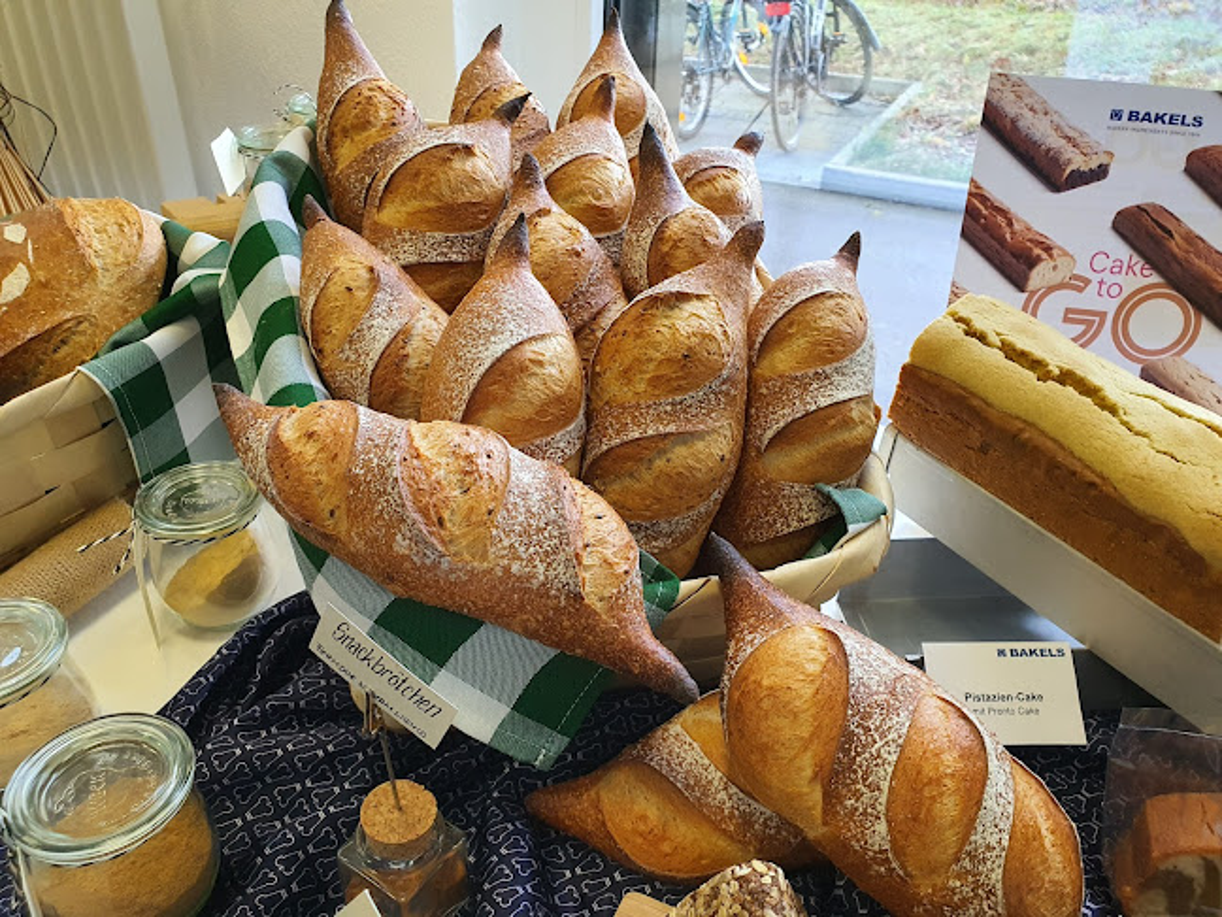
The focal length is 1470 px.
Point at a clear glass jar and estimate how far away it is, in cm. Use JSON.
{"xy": [204, 544], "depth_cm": 72.0}
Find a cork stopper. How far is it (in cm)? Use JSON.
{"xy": [398, 821], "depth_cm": 57.8}
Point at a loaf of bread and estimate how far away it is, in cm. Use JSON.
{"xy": [457, 525], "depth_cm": 59.5}
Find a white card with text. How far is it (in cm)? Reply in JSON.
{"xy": [1013, 689], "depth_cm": 70.1}
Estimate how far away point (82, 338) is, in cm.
78.0
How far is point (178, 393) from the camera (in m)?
0.773
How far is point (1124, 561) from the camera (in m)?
0.715
